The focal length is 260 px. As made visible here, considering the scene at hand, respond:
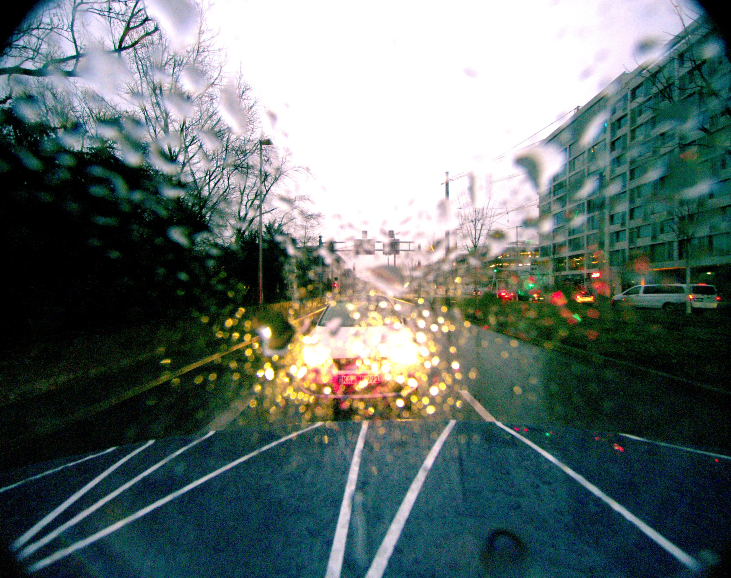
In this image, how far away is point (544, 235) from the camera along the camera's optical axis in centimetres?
5792

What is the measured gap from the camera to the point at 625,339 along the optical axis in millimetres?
7331

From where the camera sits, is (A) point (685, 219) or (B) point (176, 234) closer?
(B) point (176, 234)

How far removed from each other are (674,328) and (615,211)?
4268cm

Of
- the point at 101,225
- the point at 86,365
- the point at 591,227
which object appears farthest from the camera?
the point at 591,227

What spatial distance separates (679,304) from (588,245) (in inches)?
1504

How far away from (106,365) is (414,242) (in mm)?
26986

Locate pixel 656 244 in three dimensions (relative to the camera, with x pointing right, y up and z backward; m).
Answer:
(38.20, 6.24, -33.83)

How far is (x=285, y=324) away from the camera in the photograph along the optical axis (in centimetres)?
1211

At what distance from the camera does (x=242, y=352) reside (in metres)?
7.42

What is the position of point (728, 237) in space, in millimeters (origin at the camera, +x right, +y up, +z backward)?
(37571, 5619, -26677)

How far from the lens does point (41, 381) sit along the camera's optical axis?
3.62 metres

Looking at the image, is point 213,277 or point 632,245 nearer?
point 213,277

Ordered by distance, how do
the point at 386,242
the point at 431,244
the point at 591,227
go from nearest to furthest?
the point at 431,244
the point at 386,242
the point at 591,227

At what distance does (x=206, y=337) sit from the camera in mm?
7292

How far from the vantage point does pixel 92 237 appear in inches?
241

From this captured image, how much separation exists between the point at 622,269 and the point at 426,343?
47210mm

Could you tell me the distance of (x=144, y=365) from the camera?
5.27 meters

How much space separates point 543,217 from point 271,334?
67.6 metres

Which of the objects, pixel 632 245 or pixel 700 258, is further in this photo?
pixel 632 245

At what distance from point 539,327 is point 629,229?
42.5 m

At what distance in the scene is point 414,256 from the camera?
3382cm

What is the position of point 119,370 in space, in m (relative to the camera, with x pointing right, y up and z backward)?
(-4.58, -1.45, -4.75)
